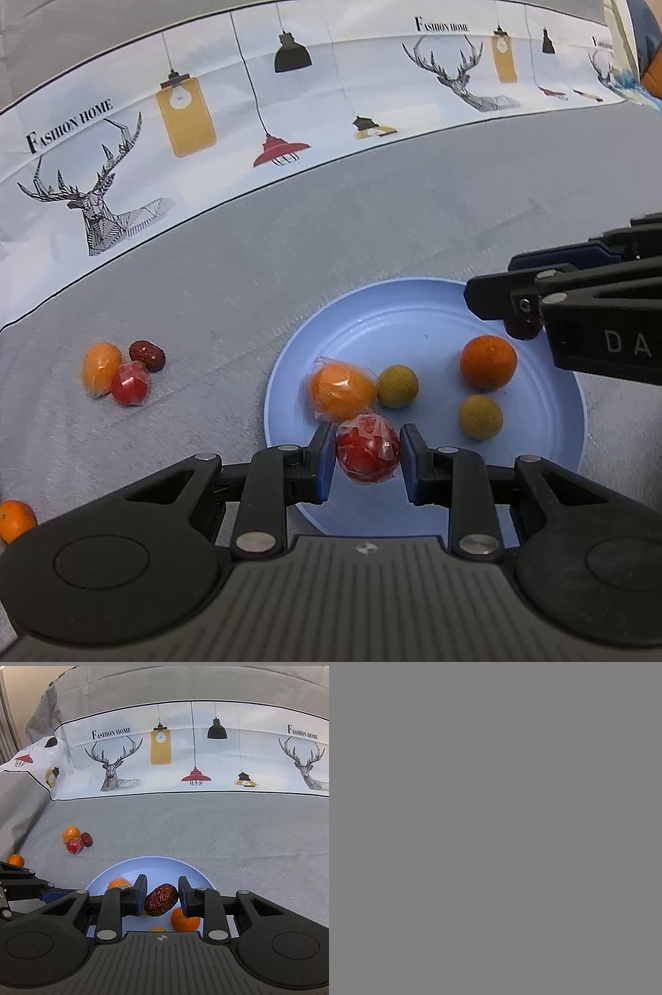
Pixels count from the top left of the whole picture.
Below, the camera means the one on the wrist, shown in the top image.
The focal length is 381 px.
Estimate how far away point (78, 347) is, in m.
0.279
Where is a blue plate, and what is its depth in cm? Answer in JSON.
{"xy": [559, 448], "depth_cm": 21.4}
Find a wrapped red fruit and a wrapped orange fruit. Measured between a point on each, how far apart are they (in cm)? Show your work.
Wrapped red fruit: at (368, 451), depth ~ 13.6 cm
Wrapped orange fruit: at (338, 389), depth ~ 22.2 cm
Difference across the image ~ 2.2 cm
Depth difference = 22.2 - 13.6 = 8.6 cm
Straight-line distance = sqrt(difference across the image**2 + depth difference**2) = sqrt(2.2**2 + 8.6**2) = 8.9 cm
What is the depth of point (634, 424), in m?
0.226
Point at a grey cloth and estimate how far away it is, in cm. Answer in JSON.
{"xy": [329, 245], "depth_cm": 34.5}
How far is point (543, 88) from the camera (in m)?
0.650
